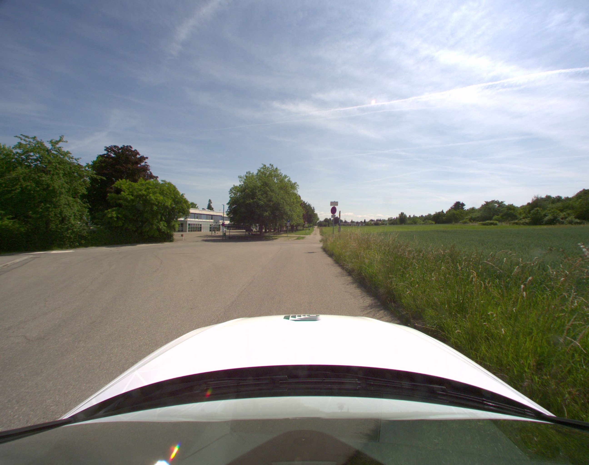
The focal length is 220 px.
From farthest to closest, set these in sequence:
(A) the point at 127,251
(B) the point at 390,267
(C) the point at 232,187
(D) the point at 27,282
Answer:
(C) the point at 232,187
(A) the point at 127,251
(D) the point at 27,282
(B) the point at 390,267

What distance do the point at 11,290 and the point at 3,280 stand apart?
110 inches

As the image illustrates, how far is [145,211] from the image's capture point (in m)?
29.0

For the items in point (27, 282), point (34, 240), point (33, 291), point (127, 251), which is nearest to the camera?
point (33, 291)

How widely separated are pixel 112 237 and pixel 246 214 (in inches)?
684

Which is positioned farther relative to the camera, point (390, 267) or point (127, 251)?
point (127, 251)

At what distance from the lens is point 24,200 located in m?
22.0

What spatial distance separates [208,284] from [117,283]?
121 inches

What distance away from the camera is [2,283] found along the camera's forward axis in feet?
24.4

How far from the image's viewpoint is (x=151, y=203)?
2835cm

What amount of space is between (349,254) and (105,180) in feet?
123

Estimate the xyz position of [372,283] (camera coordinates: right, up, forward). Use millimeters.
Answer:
(1835, -1293, 5476)

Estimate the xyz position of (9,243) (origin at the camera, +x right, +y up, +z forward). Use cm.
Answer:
(-2988, -120, 2281)

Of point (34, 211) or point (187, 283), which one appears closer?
point (187, 283)

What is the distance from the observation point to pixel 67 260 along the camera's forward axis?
13.6 m

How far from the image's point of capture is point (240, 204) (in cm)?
4030

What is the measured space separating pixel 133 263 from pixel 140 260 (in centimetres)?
148

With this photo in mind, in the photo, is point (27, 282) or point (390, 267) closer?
point (390, 267)

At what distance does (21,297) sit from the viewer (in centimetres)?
555

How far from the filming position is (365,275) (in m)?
6.08

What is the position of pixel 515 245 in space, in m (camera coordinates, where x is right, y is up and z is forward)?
(5.43, -0.36, 5.51)

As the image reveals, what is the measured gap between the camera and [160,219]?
3190 cm

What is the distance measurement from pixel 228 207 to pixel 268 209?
858 cm
